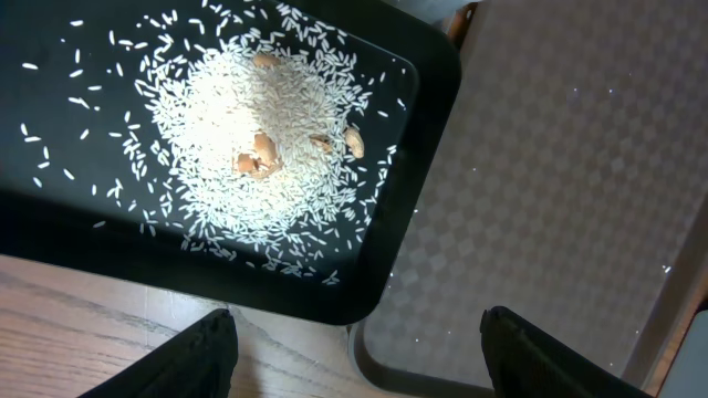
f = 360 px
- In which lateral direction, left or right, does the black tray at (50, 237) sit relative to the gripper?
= left
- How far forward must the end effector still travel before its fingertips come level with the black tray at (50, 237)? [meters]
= 0.099
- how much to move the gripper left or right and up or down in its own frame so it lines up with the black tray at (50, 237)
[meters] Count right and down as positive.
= [-0.172, 0.035]
